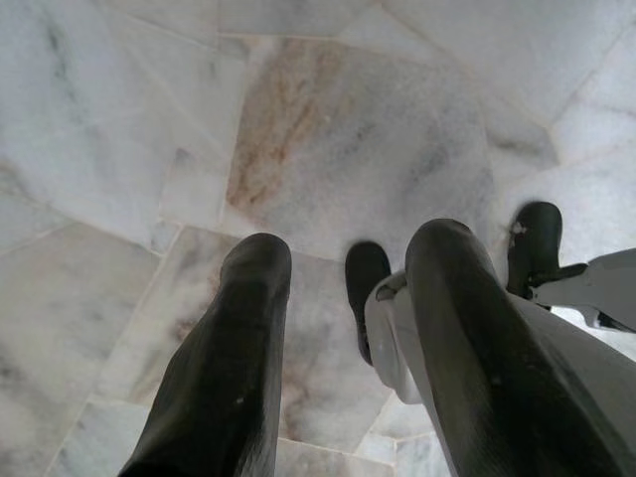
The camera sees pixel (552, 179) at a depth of 59.5 centimetres.
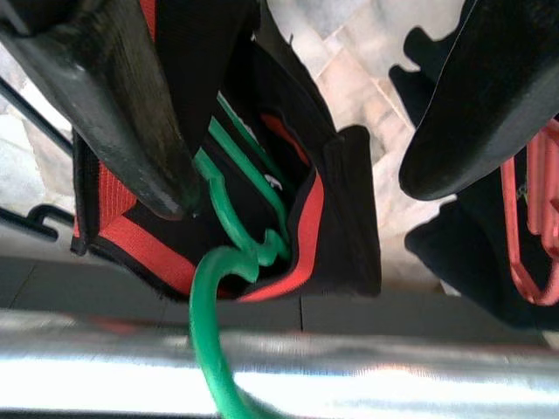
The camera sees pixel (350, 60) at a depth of 85.1 centimetres.
